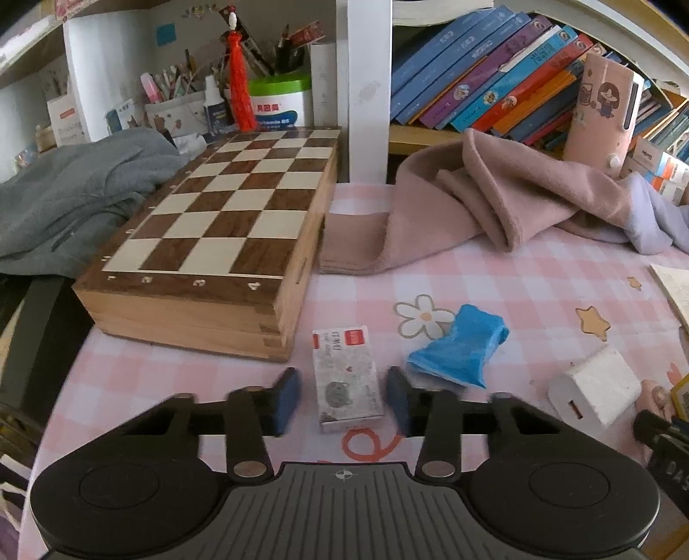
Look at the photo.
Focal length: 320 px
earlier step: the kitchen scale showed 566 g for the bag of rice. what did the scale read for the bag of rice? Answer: the scale read 566 g for the bag of rice.
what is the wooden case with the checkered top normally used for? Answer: playing chess or checkers
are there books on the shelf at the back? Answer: yes, there's a row of books leaning on the shelf.
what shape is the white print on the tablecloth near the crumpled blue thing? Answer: a flower
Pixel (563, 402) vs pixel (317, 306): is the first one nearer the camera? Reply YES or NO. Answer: YES
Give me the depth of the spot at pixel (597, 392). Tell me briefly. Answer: Approximately 128 mm.
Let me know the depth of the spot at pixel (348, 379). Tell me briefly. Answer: The camera is 155 mm from the spot at pixel (348, 379).
